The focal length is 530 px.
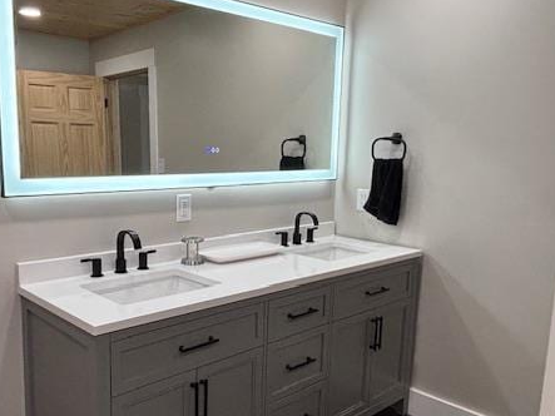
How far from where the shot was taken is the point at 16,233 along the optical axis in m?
1.81

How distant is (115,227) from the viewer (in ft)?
6.83

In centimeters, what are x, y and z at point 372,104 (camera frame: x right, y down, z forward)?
(50, -55, 292)

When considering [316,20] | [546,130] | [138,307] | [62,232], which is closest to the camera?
[138,307]

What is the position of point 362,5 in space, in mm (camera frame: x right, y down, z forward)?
(446, -1073, 2926)

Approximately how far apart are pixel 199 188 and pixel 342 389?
111 centimetres

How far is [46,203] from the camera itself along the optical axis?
188cm

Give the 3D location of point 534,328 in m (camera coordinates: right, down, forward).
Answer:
(1.14, 0.54, 2.44)

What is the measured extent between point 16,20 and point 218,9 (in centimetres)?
91

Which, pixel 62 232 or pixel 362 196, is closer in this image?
pixel 62 232

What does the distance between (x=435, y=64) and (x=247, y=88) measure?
2.99ft

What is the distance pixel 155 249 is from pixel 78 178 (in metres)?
0.45

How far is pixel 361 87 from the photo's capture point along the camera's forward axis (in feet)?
9.71

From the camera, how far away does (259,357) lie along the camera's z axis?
6.42ft

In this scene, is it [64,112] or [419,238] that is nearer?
[64,112]

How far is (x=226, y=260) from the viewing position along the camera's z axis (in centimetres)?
226

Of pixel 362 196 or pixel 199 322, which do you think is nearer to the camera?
pixel 199 322

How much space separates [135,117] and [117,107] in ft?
0.29

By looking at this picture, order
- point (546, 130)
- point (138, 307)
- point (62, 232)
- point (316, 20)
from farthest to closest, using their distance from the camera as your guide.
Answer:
point (316, 20), point (546, 130), point (62, 232), point (138, 307)

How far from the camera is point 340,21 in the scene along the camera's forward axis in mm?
2984

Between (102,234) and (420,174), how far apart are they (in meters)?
1.60

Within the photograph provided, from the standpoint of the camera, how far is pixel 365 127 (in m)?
2.96

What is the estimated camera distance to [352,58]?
9.81 ft
